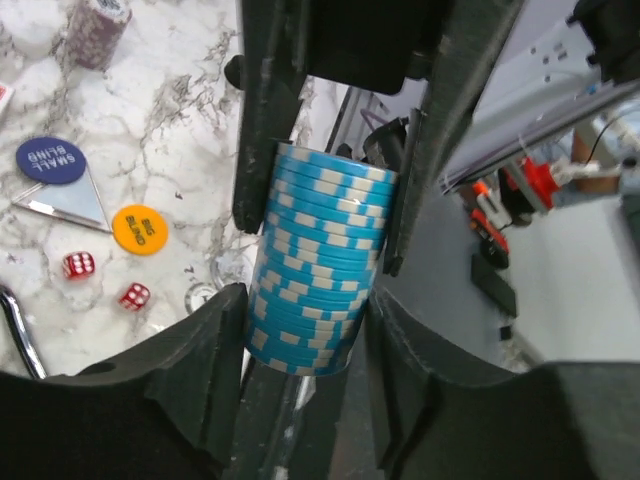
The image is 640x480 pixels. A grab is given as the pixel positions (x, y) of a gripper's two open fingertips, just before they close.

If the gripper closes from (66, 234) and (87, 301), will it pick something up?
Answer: Yes

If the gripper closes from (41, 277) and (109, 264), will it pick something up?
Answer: Yes

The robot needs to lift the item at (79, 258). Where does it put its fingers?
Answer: [[47, 272], [103, 264]]

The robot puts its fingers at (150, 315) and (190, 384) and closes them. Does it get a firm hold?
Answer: No

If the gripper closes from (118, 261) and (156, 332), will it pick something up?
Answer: Yes

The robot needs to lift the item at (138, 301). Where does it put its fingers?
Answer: [[109, 288], [154, 308]]

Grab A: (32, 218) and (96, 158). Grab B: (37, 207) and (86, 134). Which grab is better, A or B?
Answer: B

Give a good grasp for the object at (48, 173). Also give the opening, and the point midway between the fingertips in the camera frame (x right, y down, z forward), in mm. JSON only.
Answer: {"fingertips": [[53, 132], [57, 196]], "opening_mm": 62, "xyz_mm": [-224, -68, 324]}

